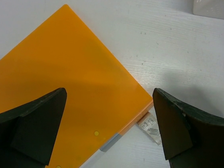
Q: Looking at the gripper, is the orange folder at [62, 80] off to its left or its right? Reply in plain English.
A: Compared with the jaws, the orange folder at [62, 80] is off to the left.
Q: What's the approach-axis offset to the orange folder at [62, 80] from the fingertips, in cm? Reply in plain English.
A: Moving straight along its axis, the tool tip reaches the level of the orange folder at [62, 80] after 8.1 centimeters.
